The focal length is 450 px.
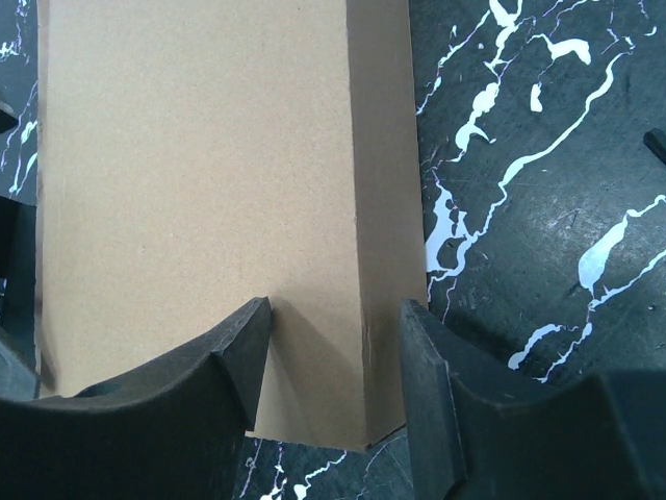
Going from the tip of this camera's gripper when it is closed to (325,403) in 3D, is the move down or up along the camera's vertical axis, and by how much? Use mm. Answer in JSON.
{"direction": "down", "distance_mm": 27}

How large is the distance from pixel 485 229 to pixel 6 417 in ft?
0.54

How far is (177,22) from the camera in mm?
188

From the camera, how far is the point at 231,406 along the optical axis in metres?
0.10

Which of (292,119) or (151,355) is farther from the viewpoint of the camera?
(151,355)

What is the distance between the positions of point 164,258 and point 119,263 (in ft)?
0.10

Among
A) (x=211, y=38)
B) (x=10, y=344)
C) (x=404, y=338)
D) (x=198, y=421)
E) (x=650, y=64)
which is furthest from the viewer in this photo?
(x=10, y=344)

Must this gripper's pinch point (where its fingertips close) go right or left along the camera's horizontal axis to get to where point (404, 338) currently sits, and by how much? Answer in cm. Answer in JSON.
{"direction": "right", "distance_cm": 2.1}

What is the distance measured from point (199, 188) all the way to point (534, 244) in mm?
128

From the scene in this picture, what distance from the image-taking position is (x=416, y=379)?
0.345 feet

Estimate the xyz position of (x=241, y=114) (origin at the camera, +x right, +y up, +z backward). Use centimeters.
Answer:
(-3.2, 4.8, -16.3)

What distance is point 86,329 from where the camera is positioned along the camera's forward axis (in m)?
0.21

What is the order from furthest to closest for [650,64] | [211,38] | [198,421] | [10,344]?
[10,344] > [211,38] > [650,64] > [198,421]

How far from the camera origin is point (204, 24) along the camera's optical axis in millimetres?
179

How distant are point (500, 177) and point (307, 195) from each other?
0.08 m

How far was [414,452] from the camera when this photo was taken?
0.11 metres

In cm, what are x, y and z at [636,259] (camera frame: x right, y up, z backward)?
(10.3, -0.3, -14.7)

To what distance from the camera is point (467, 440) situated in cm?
6.2

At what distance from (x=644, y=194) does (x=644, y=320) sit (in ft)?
0.14

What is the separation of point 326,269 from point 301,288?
0.01 metres

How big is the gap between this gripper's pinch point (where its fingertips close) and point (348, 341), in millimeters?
18

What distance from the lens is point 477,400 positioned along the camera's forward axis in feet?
0.20

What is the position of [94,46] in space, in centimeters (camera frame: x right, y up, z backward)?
(-11.4, 9.7, -22.1)

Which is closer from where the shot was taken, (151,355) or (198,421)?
(198,421)

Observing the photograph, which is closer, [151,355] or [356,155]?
[356,155]

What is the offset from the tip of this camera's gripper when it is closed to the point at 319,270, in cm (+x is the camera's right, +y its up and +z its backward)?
(-0.4, 1.3, 0.9)

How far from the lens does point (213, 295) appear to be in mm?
165
